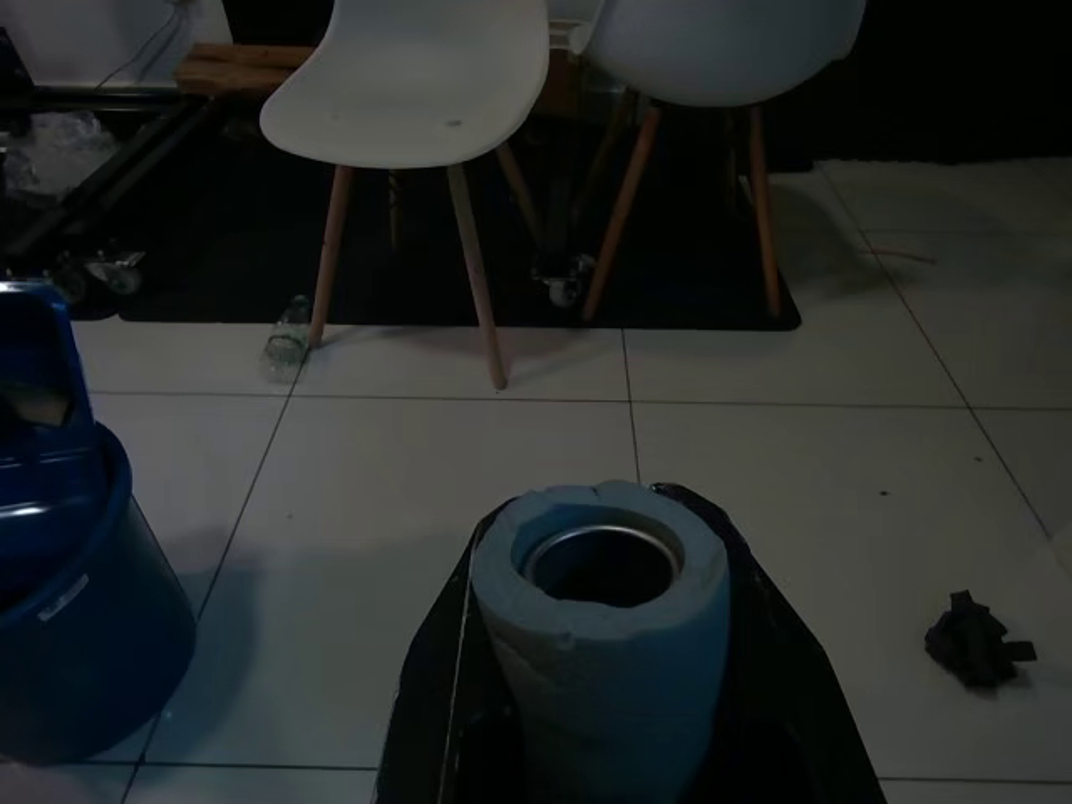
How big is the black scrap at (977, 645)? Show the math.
Real size: about 8.6 cm
Edges: (954, 675), (999, 619)
Size in the image = sqrt((999 - 954)^2 + (675 - 619)^2) = 72 px
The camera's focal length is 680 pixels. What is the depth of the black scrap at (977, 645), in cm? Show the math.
Depth = focal length * real size / size in the image = 680 * 8.6 / 72 = 81.2 cm
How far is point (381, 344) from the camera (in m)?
1.24
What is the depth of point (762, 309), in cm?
131.3
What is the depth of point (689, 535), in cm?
6.8
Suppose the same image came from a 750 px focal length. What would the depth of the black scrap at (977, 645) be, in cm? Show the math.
Depth = focal length * real size / size in the image = 750 * 8.6 / 72 = 89.6 cm
